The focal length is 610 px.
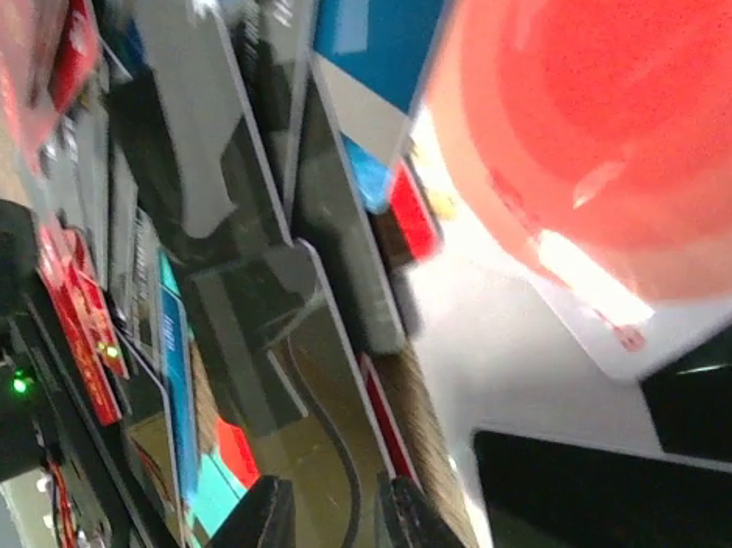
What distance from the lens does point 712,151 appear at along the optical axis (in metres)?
0.06

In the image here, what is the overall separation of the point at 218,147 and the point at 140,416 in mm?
139

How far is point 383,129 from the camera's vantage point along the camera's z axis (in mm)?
90

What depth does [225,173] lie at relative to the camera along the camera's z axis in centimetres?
11.8

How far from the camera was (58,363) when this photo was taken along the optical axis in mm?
315

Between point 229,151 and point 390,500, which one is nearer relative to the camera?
point 390,500

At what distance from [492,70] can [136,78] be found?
0.306 feet

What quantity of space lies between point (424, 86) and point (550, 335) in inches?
1.45

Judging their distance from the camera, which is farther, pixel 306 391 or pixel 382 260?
pixel 306 391

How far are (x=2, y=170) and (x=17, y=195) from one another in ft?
0.09

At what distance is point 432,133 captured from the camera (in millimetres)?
84

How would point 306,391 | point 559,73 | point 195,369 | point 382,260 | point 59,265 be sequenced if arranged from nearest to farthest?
point 559,73
point 382,260
point 306,391
point 195,369
point 59,265

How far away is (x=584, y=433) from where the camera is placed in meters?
0.08

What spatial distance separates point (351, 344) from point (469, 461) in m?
0.03

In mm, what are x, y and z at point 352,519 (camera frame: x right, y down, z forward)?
(-3, 48, 117)

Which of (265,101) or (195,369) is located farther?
(195,369)

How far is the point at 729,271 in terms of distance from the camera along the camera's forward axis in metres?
0.06

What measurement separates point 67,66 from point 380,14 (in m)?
0.11

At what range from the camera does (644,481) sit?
0.07m

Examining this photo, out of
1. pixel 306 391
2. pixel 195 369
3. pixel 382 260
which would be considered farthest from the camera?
pixel 195 369

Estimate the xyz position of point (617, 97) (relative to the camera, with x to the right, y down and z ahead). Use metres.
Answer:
(0.026, -0.018, 0.065)

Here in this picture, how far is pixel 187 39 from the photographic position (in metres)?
0.12

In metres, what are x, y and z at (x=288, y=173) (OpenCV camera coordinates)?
(-0.014, -0.018, 0.106)
